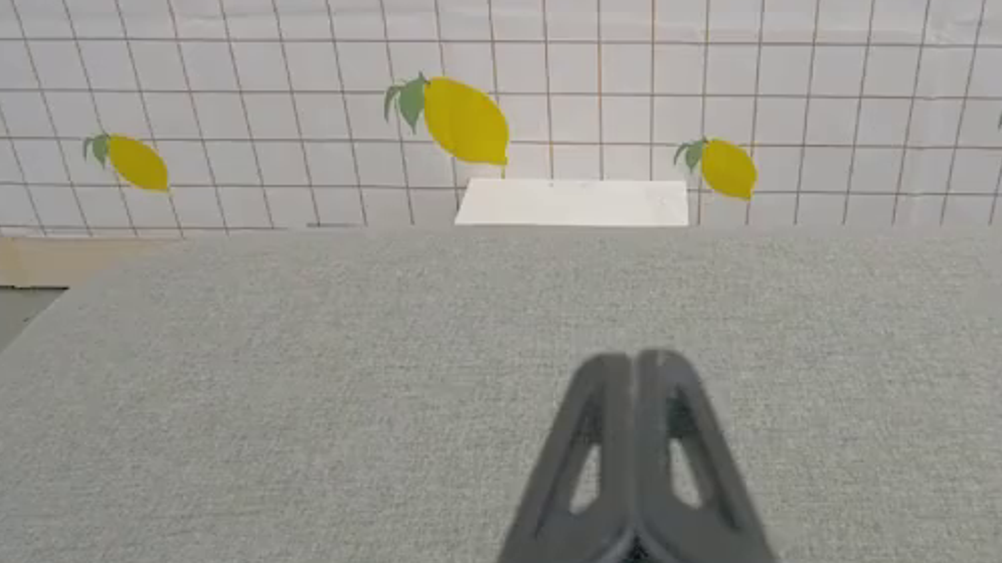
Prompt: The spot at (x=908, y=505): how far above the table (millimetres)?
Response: 0 mm

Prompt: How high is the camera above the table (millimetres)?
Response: 221 mm

